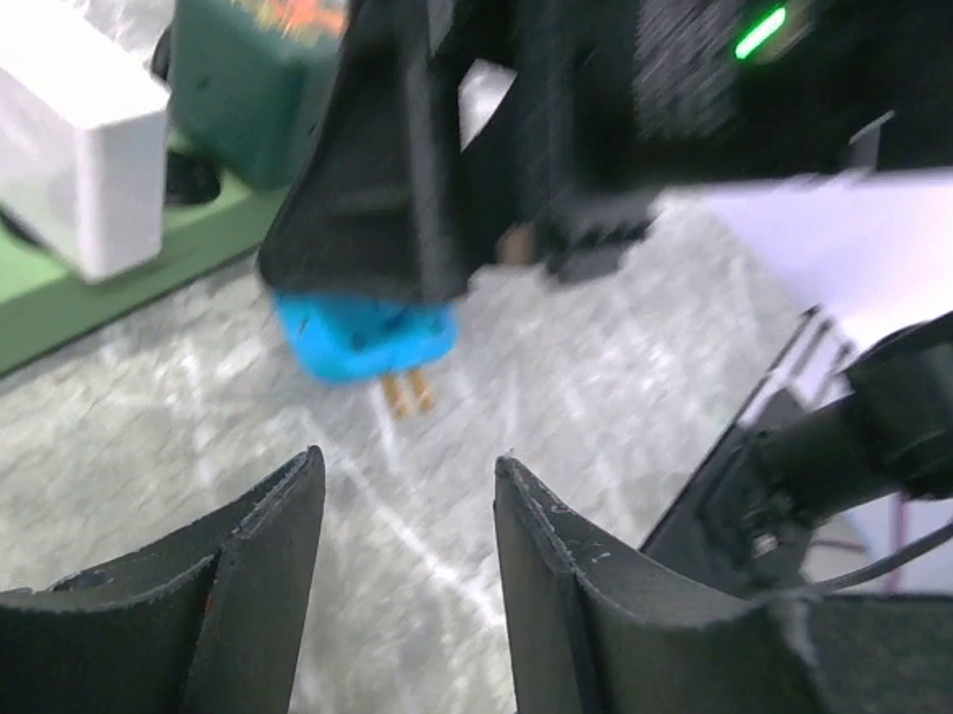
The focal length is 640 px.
To push the green power strip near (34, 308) toward the gripper, which side of it should your hand go on, left or right, as seen from the camera? Answer: left
With x increasing rightward, is the step dx from the green power strip to the image centre positive? Answer: yes
